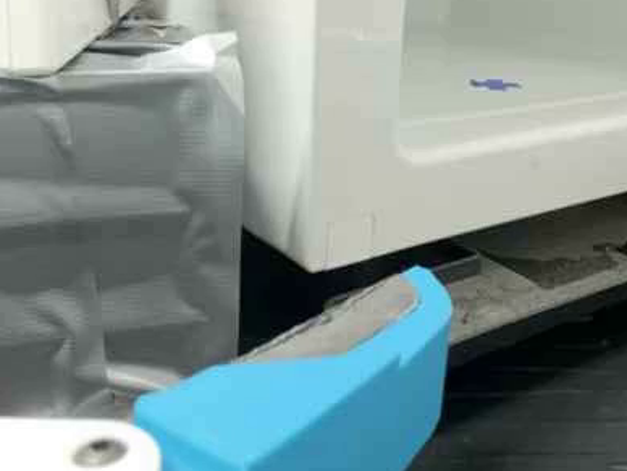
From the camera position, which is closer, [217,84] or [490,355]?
[217,84]

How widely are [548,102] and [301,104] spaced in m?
0.17

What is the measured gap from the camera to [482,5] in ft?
1.72

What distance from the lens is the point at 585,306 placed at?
0.26 m

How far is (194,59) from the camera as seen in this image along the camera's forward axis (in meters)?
0.19

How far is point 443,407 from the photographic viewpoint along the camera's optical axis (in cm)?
23.6

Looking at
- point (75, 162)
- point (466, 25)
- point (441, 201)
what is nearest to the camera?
point (75, 162)

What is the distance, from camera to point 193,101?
19.3 centimetres

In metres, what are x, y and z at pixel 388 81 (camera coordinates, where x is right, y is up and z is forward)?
(0.024, 0.049, 0.220)

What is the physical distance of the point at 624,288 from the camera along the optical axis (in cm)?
26.5

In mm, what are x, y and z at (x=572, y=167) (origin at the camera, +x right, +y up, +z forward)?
(108, 28, 290)

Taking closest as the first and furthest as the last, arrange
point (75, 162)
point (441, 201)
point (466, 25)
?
point (75, 162) < point (441, 201) < point (466, 25)

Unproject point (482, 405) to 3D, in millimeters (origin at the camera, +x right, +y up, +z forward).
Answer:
(56, -56, 237)

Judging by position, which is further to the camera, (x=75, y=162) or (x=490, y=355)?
(x=490, y=355)

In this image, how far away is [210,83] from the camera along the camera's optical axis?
0.19m

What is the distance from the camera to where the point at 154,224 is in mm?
205

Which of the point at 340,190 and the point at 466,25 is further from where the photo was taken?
the point at 466,25

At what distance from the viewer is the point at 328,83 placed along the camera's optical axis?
210 millimetres

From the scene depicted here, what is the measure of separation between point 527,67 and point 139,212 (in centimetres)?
29.4

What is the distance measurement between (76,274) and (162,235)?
0.086ft

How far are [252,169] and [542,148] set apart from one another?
11.6cm

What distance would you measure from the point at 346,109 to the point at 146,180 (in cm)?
6.4

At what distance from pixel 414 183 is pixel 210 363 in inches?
3.57
